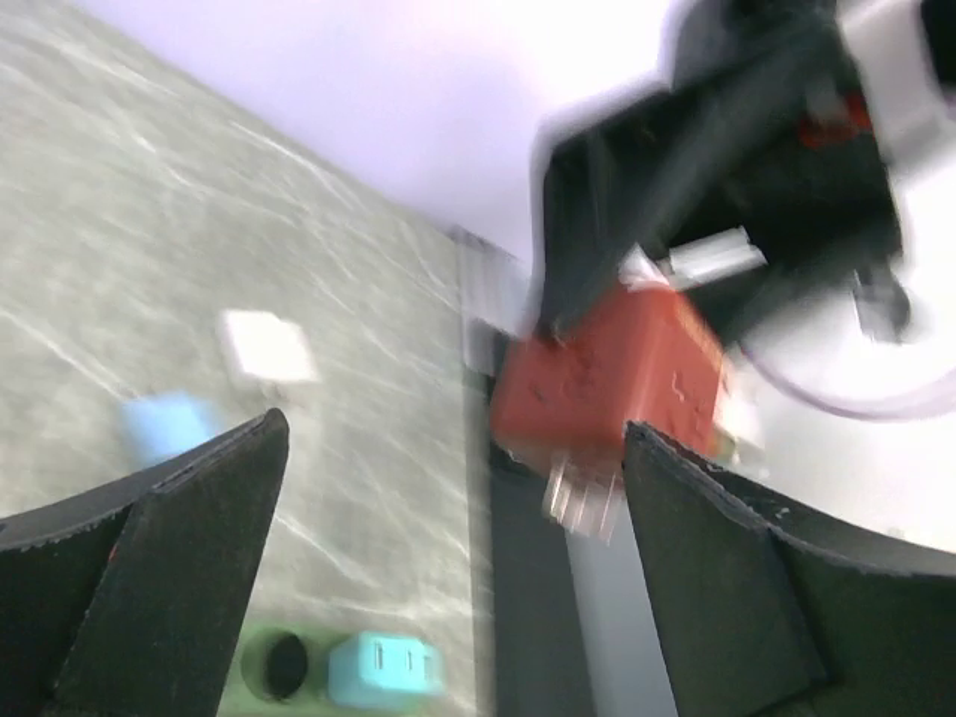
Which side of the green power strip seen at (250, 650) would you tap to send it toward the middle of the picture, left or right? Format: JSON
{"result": "left"}

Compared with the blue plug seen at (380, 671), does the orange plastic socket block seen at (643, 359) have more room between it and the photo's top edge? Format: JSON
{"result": "no"}

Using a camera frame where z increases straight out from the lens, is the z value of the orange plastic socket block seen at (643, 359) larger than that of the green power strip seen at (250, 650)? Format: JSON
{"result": "no"}

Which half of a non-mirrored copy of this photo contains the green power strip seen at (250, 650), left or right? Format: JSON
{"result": "left"}

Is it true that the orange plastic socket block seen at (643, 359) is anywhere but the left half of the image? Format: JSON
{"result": "yes"}

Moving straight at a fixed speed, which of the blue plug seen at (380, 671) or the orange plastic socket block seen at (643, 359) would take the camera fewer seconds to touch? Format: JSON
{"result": "the orange plastic socket block"}

